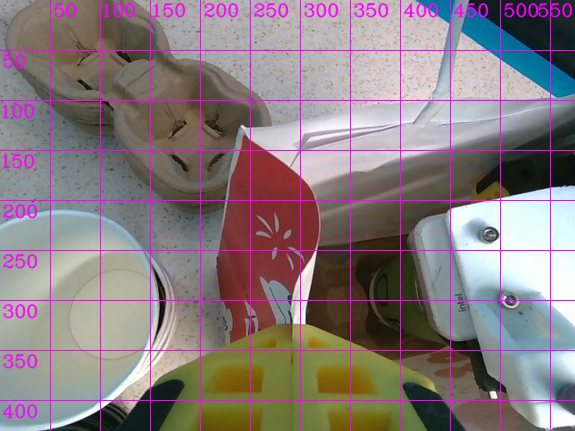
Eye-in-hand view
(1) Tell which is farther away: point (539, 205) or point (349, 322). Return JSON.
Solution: {"answer": "point (349, 322)"}
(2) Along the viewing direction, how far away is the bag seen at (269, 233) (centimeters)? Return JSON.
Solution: {"answer_cm": 9.9}
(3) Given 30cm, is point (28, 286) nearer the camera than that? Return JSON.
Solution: {"answer": true}
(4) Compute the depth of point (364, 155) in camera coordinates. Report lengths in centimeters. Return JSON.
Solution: {"answer_cm": 13.4}
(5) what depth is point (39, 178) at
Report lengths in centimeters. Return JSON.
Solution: {"answer_cm": 32.2}
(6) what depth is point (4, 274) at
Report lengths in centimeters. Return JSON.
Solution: {"answer_cm": 15.4}
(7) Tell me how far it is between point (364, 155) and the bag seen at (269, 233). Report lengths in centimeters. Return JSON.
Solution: {"answer_cm": 5.7}
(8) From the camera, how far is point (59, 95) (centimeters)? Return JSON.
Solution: {"answer_cm": 25.8}
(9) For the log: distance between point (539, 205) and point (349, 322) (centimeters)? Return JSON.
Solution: {"answer_cm": 22.8}
